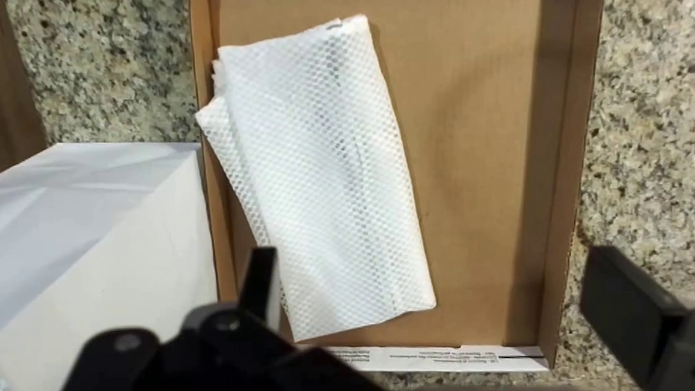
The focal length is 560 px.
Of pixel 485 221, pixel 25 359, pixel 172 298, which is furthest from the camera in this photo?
pixel 485 221

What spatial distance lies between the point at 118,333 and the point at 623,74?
19.97 inches

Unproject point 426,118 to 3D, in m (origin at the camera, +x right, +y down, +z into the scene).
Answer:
(0.072, -0.070, 0.520)

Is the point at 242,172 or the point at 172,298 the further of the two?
the point at 242,172

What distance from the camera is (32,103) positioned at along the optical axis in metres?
1.337

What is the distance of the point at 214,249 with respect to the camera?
51.9 cm

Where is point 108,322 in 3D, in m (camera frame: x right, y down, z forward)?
(-0.140, 0.075, 0.325)

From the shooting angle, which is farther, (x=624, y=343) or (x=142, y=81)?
(x=142, y=81)

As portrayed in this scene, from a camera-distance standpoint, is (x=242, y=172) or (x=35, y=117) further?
(x=35, y=117)

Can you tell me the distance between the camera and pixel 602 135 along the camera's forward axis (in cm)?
52.2

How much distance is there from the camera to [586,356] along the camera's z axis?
590mm

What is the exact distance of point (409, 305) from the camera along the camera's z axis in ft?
1.798

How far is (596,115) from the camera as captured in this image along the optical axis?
51.7 centimetres

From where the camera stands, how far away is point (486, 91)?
1.683 feet

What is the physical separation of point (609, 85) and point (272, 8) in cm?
30.1

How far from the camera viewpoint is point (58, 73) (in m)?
0.510

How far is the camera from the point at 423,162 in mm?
535

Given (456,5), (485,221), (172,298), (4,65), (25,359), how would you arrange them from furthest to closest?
(4,65) → (485,221) → (456,5) → (172,298) → (25,359)

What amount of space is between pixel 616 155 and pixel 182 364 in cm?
50.8

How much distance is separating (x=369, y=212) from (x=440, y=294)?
130 millimetres

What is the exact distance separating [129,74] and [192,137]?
7.8 cm

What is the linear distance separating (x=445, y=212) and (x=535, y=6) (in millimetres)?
198

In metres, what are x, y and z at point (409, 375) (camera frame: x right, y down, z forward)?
(0.064, 0.188, 0.584)
